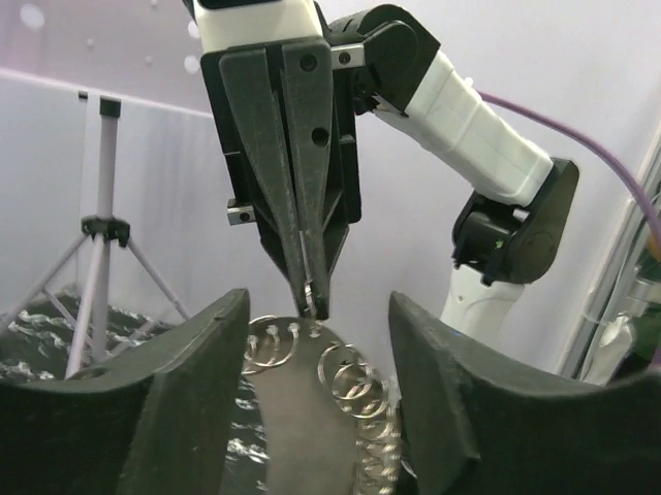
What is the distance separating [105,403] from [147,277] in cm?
91.0

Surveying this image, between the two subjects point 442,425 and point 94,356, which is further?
point 94,356

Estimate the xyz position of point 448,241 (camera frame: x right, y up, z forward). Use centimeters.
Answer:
(22.7, 1.6, 73.1)

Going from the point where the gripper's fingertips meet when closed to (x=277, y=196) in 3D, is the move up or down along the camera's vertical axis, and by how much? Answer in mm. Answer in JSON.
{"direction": "up", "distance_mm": 42}

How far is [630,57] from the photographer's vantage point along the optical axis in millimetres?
613

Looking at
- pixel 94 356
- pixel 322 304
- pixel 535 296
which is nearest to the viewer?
pixel 322 304

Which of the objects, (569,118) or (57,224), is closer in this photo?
(569,118)

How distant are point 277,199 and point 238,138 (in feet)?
0.144

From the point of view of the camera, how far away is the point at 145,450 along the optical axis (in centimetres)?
6.3

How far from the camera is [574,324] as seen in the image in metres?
0.717

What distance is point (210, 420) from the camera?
99 mm

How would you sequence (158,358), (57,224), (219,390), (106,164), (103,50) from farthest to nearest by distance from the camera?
(57,224), (106,164), (103,50), (219,390), (158,358)

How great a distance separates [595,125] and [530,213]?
383mm

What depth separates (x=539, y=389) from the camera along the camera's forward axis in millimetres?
61

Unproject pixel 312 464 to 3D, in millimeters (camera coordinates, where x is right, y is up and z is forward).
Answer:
(-4, -89, 167)

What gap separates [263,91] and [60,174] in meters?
0.810

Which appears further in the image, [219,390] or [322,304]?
[322,304]

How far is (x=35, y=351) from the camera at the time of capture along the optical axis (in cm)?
67.6

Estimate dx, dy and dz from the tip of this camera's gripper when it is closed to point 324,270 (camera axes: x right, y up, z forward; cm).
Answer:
(0.3, 0.9, 2.8)

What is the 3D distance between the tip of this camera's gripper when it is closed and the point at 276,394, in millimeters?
44

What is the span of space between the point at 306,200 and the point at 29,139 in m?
0.782

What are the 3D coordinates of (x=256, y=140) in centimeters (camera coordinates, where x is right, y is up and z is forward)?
(-3.0, 5.1, 18.6)

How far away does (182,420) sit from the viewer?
7.9 centimetres

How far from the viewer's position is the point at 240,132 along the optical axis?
7.32 inches

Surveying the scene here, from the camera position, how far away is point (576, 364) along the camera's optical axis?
0.710 metres

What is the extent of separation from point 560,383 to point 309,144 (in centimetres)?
14.5

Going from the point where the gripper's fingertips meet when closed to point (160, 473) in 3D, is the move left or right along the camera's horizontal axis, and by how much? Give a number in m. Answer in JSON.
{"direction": "left", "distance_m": 0.027}
